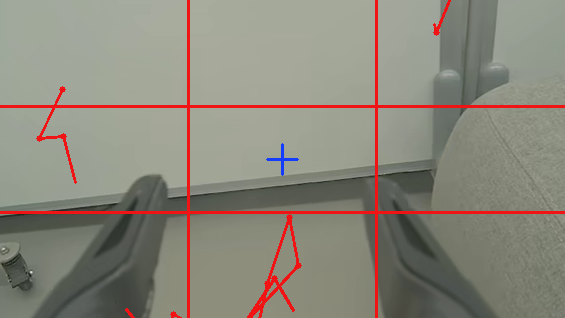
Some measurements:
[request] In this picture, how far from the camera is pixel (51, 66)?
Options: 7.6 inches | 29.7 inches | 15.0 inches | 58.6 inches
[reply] 29.7 inches
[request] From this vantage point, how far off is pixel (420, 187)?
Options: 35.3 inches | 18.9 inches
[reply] 35.3 inches
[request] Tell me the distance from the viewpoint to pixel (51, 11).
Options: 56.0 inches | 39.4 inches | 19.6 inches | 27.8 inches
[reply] 27.8 inches
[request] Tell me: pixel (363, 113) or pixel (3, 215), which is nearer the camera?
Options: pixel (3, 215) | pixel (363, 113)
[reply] pixel (363, 113)
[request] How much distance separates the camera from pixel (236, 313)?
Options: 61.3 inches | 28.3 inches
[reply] 28.3 inches
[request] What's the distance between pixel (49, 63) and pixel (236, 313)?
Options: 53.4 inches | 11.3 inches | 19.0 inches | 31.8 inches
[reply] 19.0 inches
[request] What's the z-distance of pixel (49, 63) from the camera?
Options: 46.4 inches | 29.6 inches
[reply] 29.6 inches
